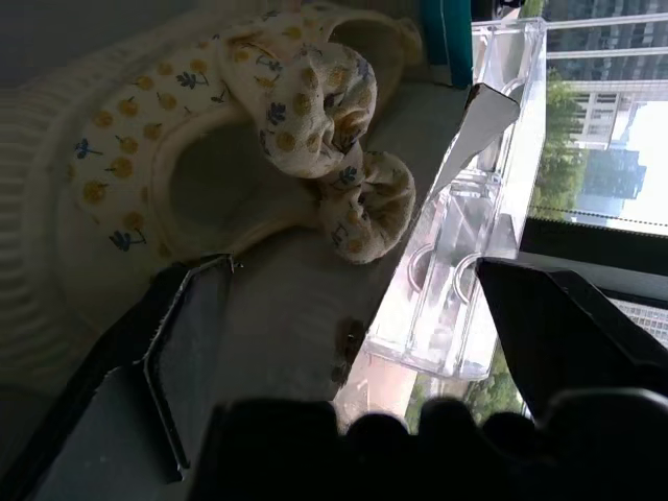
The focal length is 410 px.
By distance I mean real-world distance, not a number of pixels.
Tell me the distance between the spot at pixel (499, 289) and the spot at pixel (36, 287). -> 4.2in.
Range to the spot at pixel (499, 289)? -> 3.8in.
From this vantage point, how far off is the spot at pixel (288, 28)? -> 5.3in.
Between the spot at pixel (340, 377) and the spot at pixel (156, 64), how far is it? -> 4.1in.
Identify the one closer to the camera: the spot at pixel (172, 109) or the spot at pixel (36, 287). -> The spot at pixel (36, 287).
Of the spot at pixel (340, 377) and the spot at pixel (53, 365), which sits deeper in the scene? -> The spot at pixel (340, 377).
